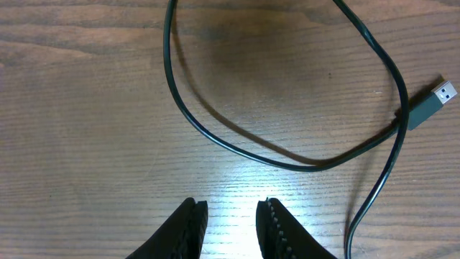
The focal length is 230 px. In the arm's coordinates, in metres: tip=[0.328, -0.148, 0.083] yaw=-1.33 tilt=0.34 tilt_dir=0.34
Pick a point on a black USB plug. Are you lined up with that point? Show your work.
Black USB plug: pixel (443, 93)
Where the gripper would land: (234, 158)
Error right in the image ~ 0.149 m
Error up in the image ~ 0.053 m
Image right, in the arm's axes = (cos(yaw), sin(yaw)) = (cos(-1.33), sin(-1.33)) = (0.238, -0.971)
Image up, in the arm's axes = (-sin(yaw), cos(yaw)) = (0.971, 0.238)
Move = error right * image right + error up * image up = 0.149 * (0.238, -0.971) + 0.053 * (0.971, 0.238) = (0.087, -0.132) m
Goal = tip + move = (0.328, -0.148) + (0.087, -0.132) = (0.415, -0.280) m
Distance to move = sqrt(0.087**2 + (-0.132)**2) = 0.158 m
Lined up (within 0.02 m)? 0.158 >= 0.02, so no
